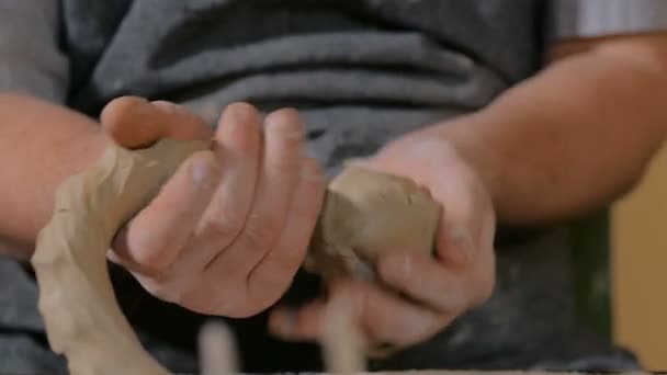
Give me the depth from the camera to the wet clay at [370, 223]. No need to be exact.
83 cm.

